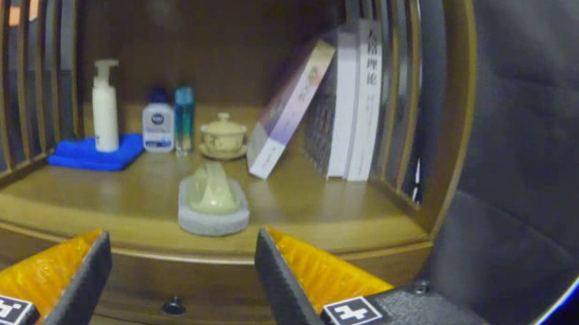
Estimate the real-world distance between the surface at (155, 89) and the surface at (22, 87). No need to be exact.
about 245 millimetres
The surface at (253, 50) is how far from the surface at (414, 262)? No need to be exact.
about 478 millimetres
what is distance between the surface at (207, 83) and the surface at (384, 31)
No need to be exact.
about 337 millimetres
How do the surface at (33, 269) and the surface at (207, 83) compare, which is closer to the camera?
the surface at (33, 269)
Guess how far the surface at (384, 31) is from the lens. No need to be exact.
about 402 millimetres
Estimate depth: the surface at (414, 262). No need to be exact.
about 312 millimetres
I want to know how far the surface at (22, 87) is from the camera. No need to be exact.
about 300 millimetres
